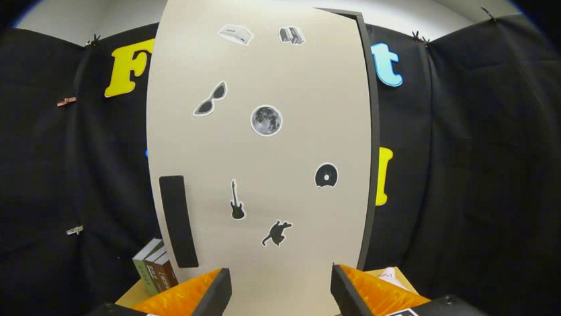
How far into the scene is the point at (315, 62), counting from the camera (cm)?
30.7 cm

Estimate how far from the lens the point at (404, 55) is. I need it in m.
0.848 m

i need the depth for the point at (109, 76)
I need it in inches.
29.2 in

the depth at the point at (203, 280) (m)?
0.114 m

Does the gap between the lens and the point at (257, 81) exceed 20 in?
No

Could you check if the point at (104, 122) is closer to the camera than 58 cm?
No

